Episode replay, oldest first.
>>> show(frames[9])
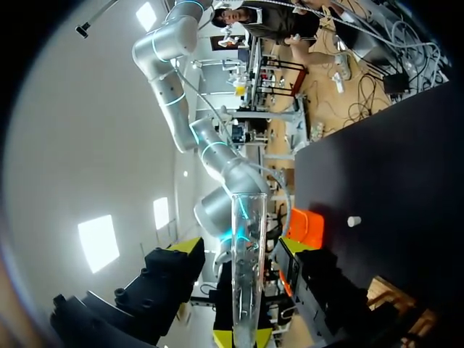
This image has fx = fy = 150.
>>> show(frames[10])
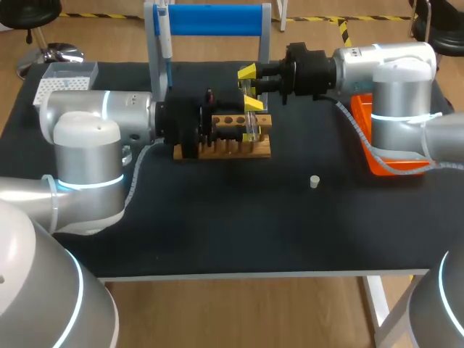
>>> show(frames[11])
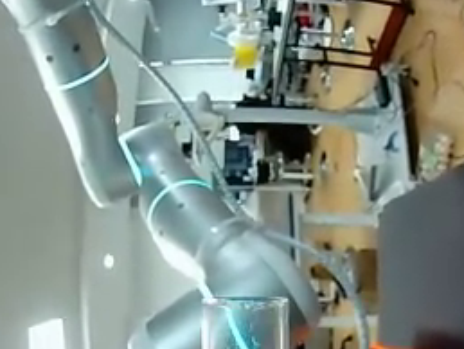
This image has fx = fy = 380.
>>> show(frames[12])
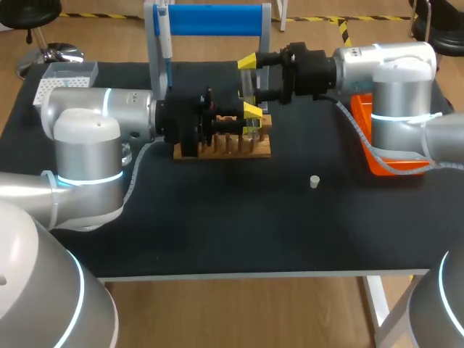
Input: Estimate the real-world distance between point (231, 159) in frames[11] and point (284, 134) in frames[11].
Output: About 1.03 m
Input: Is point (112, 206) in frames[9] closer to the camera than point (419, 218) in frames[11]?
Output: No
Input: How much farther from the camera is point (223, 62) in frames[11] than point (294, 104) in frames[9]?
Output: 3.92 m
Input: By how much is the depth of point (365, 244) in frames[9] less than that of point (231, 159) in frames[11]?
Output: 5.17 m
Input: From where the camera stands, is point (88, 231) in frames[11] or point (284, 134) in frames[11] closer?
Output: Point (88, 231) in frames[11]
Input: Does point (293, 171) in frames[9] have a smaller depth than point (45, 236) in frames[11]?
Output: Yes
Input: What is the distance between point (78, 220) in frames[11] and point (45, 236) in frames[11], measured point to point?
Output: About 0.77 m
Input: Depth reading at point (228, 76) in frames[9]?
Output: About 5.03 m
